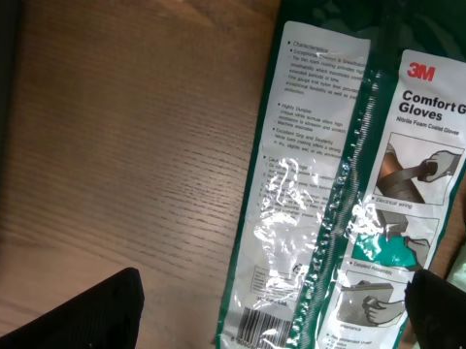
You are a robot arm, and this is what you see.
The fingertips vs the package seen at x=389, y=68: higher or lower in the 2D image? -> lower
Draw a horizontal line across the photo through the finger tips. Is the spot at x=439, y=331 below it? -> yes
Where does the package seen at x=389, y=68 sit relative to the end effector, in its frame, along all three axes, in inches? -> right: 2.6 inches / up: 1.9 inches / forward: 4.6 inches
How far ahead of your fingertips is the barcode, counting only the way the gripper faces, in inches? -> 3.3 inches
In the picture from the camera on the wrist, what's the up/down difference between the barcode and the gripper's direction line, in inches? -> down: 5.1 inches
